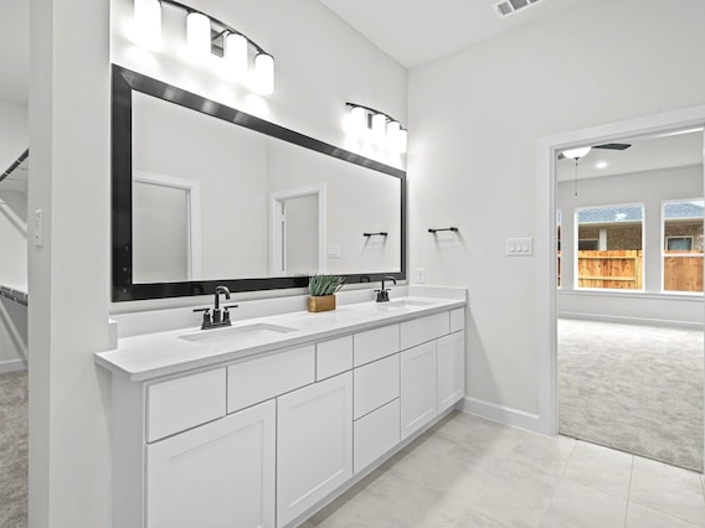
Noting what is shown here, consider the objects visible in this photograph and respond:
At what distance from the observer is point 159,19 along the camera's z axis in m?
1.58

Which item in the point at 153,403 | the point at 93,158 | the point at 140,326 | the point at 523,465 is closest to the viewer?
the point at 153,403

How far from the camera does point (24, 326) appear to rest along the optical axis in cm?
394

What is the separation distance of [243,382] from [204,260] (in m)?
0.75

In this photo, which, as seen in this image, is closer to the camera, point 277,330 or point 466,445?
point 277,330

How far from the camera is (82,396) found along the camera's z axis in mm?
1240

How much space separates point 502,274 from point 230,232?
1.93 meters

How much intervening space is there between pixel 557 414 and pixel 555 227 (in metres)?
1.30

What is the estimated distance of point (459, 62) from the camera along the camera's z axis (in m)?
3.00

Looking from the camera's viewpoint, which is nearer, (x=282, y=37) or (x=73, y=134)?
(x=73, y=134)

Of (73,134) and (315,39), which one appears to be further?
(315,39)

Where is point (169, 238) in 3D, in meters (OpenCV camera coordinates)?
(-0.83, -0.12, 1.68)

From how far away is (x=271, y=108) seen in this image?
2.15 metres

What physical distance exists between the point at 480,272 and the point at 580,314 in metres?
5.93

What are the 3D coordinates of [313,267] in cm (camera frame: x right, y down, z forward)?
(-25, 2, 242)

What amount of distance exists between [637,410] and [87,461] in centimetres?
360

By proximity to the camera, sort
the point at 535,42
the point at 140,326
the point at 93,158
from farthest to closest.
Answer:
the point at 535,42, the point at 140,326, the point at 93,158

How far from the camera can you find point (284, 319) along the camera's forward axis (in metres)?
2.02

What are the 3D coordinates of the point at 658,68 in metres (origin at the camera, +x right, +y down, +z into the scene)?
(1.76, -1.13, 2.24)

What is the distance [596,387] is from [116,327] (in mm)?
3919

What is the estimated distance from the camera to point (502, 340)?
2799 mm

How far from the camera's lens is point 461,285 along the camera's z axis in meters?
3.00

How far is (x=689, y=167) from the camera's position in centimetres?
656
